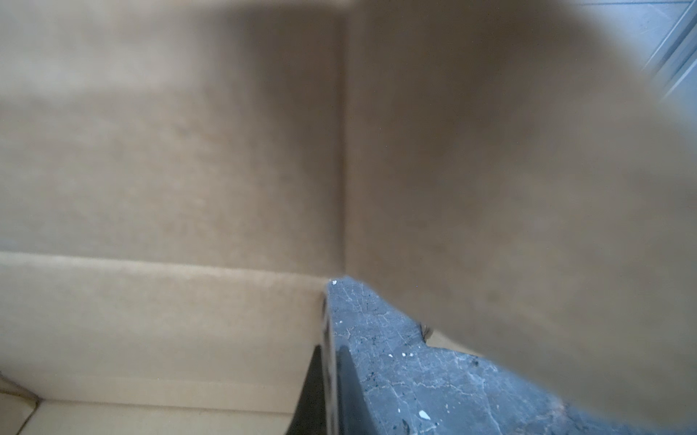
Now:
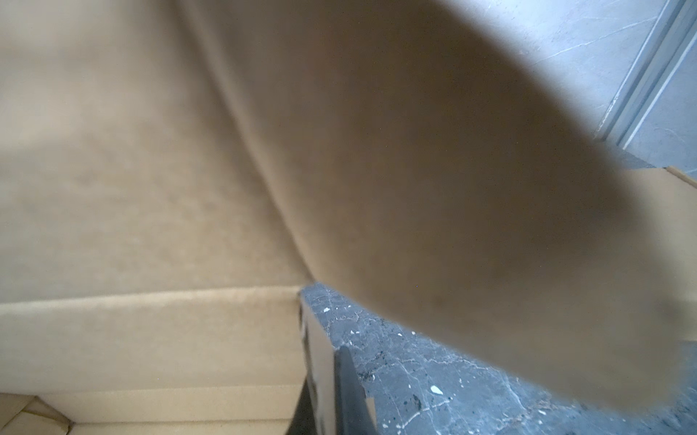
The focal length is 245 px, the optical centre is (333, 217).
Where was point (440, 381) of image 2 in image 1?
[428, 406]
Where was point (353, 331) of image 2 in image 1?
hidden
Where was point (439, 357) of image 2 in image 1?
[427, 381]
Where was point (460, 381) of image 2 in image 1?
[446, 406]
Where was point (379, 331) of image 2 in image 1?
[370, 350]
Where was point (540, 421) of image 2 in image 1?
out of view
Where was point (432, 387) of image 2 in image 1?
[421, 412]
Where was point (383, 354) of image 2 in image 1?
[374, 376]
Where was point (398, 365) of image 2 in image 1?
[389, 388]
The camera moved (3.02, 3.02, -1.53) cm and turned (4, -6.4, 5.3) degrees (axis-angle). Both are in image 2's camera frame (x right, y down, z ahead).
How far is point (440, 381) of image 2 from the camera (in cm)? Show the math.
Match in image 1: (428, 406)
Lens distortion: small, but non-square pixels can throw off triangulation
Depth by eye ≈ 21.0 cm
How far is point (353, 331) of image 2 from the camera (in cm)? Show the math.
Match in image 1: hidden, so can't triangulate
Depth by eye ≈ 25.2 cm
